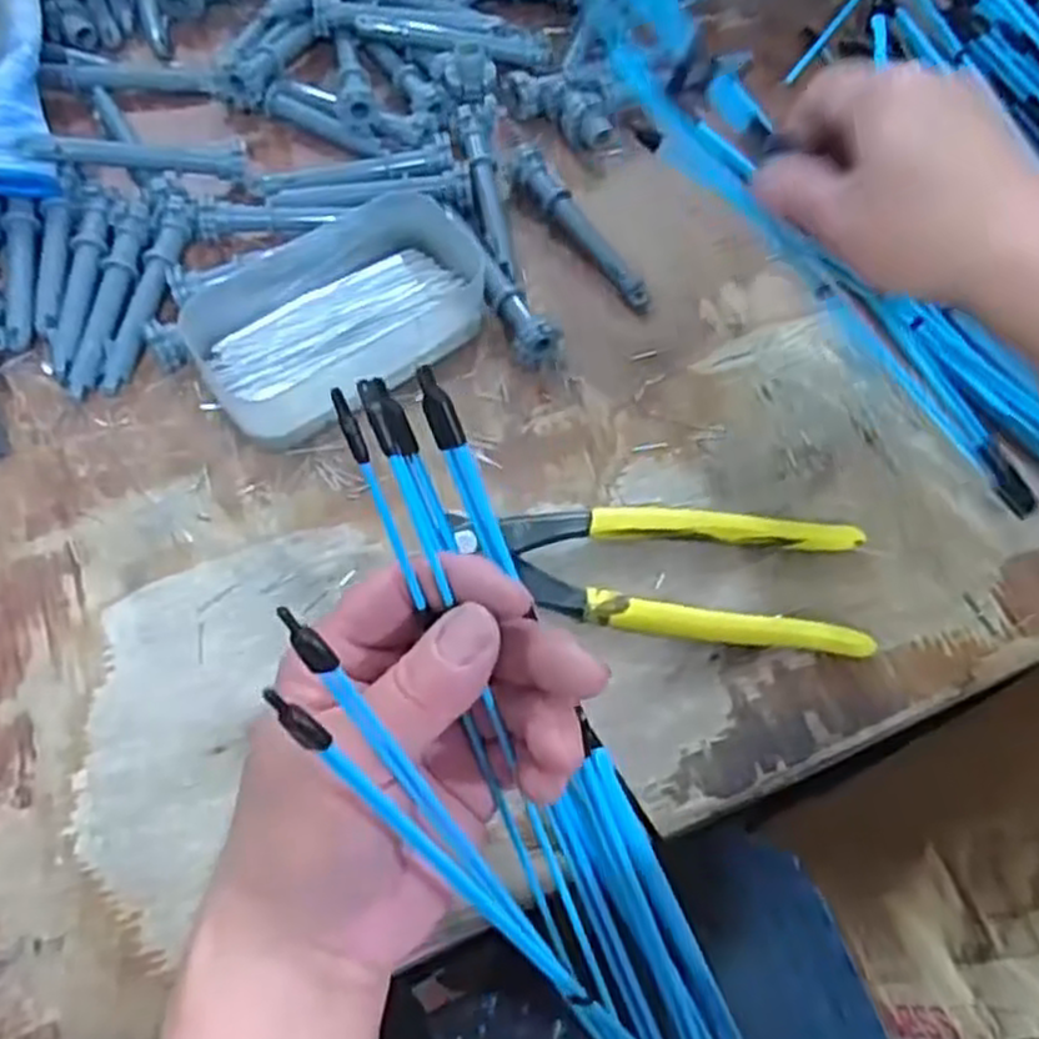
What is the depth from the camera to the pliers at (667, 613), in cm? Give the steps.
Opposite edges: (512, 516), (855, 550)
Actual size parallel to the image plane ≈ 13.0 cm
Size in pixels = √((855 − 512)² + (550 − 516)²) = 345 px
Focal length ≈ 920 px
Distance = focal length × actual size / size in pixels = 920 × 13.0 / 345 = 34.7 cm
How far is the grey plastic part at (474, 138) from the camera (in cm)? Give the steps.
Opposite edges: (458, 46), (534, 366)
Actual size parallel to the image plane ≈ 14.8 cm
Size in pixels = √((534 − 458)² + (366 − 46)²) = 329 px
Distance = focal length × actual size / size in pixels = 920 × 14.8 / 329 = 41.4 cm
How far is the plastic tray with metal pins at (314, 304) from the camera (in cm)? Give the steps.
Opposite edges: (205, 387), (477, 237)
Actual size parallel to the image plane ≈ 13.0 cm
Size in pixels = √((477 − 205)² + (387 − 237)²) = 311 px
Distance = focal length × actual size / size in pixels = 920 × 13.0 / 311 = 38.5 cm
